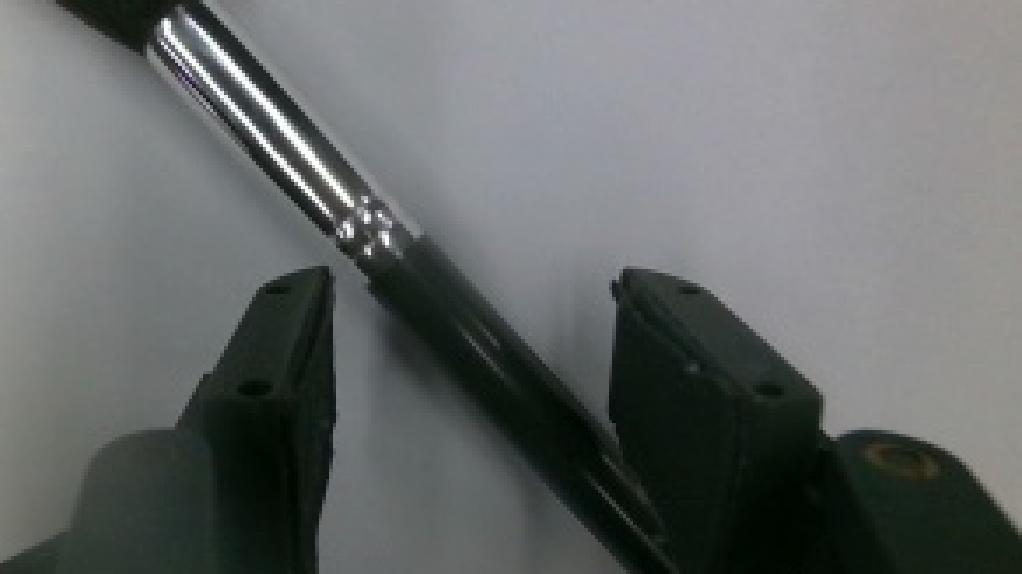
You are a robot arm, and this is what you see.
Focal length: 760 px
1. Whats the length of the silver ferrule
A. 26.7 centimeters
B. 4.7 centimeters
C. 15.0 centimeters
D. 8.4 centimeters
B
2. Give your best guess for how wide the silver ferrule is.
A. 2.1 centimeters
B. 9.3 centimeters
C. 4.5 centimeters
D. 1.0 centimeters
D
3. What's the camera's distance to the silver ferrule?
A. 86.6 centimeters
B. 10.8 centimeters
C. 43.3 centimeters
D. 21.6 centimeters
B
